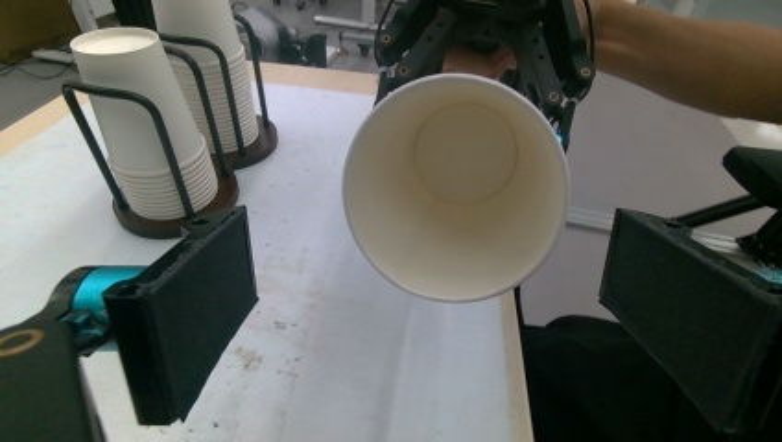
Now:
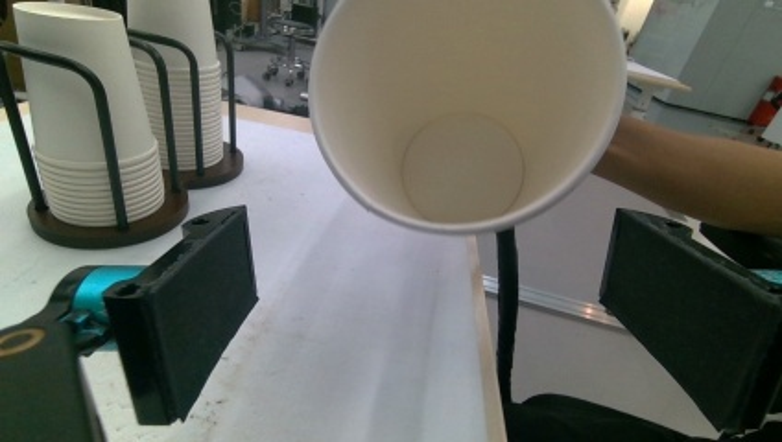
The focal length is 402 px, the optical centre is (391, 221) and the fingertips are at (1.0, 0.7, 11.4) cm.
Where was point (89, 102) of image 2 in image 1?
[149, 123]
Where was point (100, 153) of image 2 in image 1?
[164, 162]
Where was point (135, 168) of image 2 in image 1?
[192, 168]
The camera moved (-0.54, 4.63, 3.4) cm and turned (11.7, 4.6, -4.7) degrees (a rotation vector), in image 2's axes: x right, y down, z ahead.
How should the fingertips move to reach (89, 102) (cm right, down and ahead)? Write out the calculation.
Same point in image 1: (149, 123)
Lens distortion: small
Corrected for the turn = (149, 123) rotated by (-11.7, -4.6, 4.7) degrees = (118, 183)
Disparity in y = 183 - 102 = 81 px
Pixels from centre = 183 - 221 = -38 px
Depth = (focal length * move down - pixels from centre * move ahead) / disparity = (402 * 4.63 - (-38) * 3.4) / 81 = (1861.26 - (-129.2)) / 81 = 1990.46 / 81 = 24.6 cm
Right of the camera ≈ -18.7 cm
Down from the camera ≈ -7.4 cm
Offset = (right, down, depth) - fingertips = (-18.7, -7.4, 24.6) - (1.0, 0.7, 11.4) = (-19.7, -8.1, 13.2) cm
Between the fingers? no
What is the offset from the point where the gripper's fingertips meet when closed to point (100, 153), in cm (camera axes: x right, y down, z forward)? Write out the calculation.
Same point in image 1: (164, 162)
Lens distortion: small
Corrected for the turn = (164, 162) rotated by (-11.7, -4.6, 4.7) degrees = (125, 223)
Disparity in y = 223 - 153 = 70 px
Pixels from centre = 223 - 221 = 2 px
Depth = (focal length * move down - pixels from centre * move ahead) / disparity = (402 * 4.63 - 2 * 3.4) / 70 = (1861.26 - 6.8) / 70 = 1854.46 / 70 = 26.5 cm
Right of the camera ≈ -19.4 cm
Down from the camera ≈ -4.5 cm
Offset = (right, down, depth) - fingertips = (-19.4, -4.5, 26.5) - (1.0, 0.7, 11.4) = (-20.4, -5.2, 15.1) cm
Between the fingers? no
